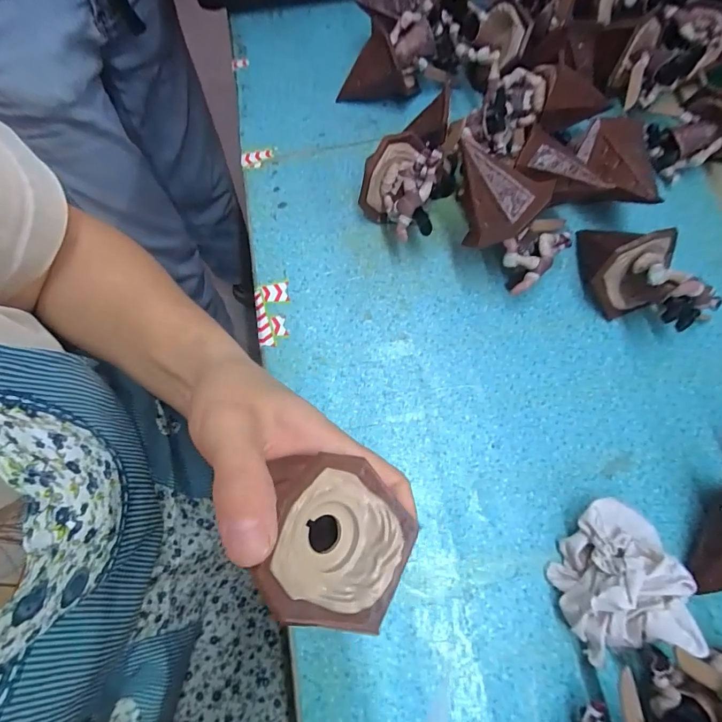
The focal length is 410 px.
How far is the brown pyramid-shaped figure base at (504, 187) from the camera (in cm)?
27.9
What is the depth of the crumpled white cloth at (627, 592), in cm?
22.8
